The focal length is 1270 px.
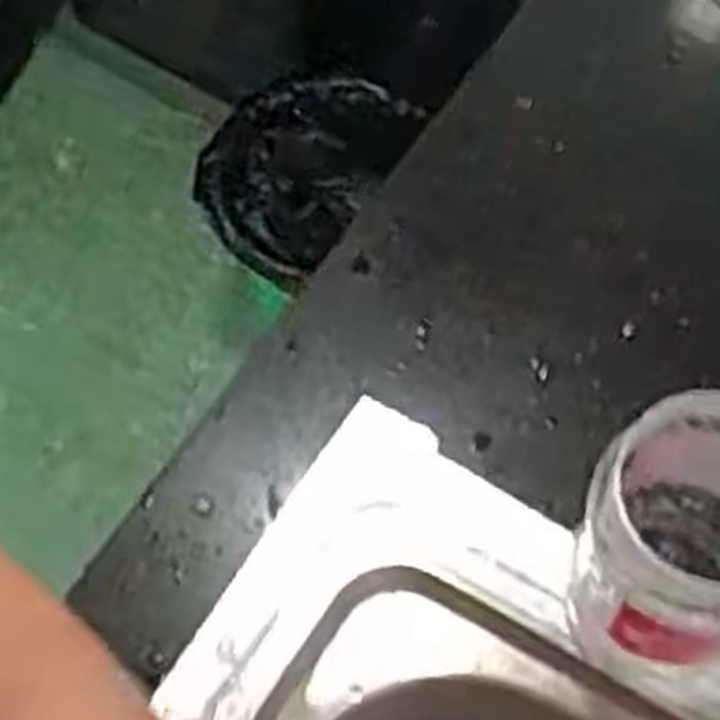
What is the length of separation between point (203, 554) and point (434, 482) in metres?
0.12

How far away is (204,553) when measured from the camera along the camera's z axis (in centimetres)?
62.2

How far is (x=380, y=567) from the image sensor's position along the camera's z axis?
0.61 metres

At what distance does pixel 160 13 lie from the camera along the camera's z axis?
4.826ft

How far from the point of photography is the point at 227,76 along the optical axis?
1.49m

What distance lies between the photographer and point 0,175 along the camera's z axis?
5.227 ft

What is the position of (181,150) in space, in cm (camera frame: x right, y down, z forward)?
(-20.7, -24.4, 154.6)

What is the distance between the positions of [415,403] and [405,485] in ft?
0.18

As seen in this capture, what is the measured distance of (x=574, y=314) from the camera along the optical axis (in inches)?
26.27

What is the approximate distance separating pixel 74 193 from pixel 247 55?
0.955ft

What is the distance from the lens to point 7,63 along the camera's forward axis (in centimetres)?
158.7

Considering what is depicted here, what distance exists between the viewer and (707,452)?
54.9 cm

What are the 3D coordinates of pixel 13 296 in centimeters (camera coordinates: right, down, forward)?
(-40.9, -7.3, 157.3)

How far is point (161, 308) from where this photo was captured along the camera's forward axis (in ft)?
5.12

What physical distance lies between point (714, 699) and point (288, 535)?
0.708ft

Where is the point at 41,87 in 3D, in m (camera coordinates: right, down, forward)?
(-0.374, -0.321, 1.583)

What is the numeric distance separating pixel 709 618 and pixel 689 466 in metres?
0.09
